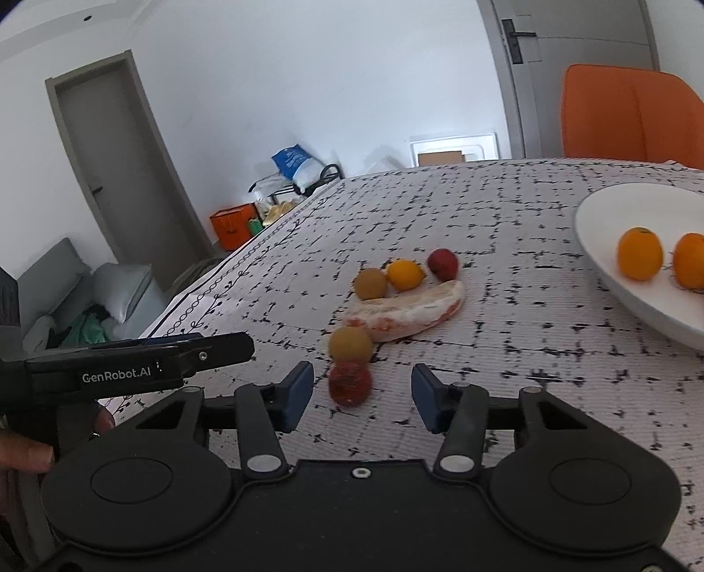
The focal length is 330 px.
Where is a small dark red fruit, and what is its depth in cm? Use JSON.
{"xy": [443, 263], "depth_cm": 23.6}
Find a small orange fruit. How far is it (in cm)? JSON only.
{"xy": [639, 255], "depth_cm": 15.7}
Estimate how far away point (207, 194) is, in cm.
246.5
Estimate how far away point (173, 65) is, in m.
1.760
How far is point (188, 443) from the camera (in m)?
0.058
